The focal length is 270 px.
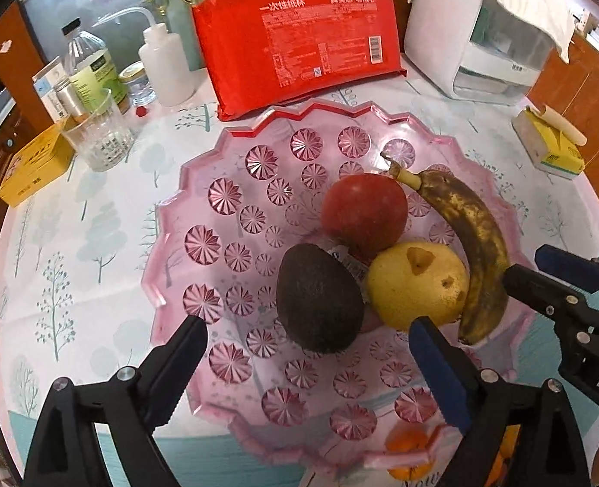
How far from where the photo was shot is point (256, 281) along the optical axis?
7.98 inches

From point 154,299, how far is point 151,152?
230mm

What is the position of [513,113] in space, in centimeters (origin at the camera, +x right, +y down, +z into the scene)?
(41.2, -25.4, 34.3)

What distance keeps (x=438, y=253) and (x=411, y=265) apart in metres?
0.022

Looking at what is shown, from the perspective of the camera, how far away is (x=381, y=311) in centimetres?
16.6

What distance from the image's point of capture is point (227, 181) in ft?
0.662

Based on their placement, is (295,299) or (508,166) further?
(508,166)

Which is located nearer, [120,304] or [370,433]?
[370,433]

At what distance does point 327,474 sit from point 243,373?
8.0 centimetres

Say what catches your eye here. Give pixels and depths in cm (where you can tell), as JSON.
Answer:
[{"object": "dark avocado", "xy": [315, 295], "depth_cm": 15.8}, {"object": "red apple", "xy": [365, 213], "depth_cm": 17.6}, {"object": "yellow pear", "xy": [419, 286], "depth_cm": 14.9}, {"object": "brown-spotted banana", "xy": [475, 230], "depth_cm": 16.2}, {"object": "white appliance", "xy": [479, 27]}, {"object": "yellow box", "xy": [34, 165]}]

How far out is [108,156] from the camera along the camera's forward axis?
0.882 feet

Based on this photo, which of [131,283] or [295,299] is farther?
[131,283]

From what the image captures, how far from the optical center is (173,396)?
73 millimetres

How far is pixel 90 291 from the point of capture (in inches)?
8.26

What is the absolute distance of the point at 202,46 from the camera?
0.217 meters

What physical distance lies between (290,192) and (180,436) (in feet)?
0.764

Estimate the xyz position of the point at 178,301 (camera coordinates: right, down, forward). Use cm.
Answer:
(-7.6, 3.6, 15.2)

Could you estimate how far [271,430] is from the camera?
119mm
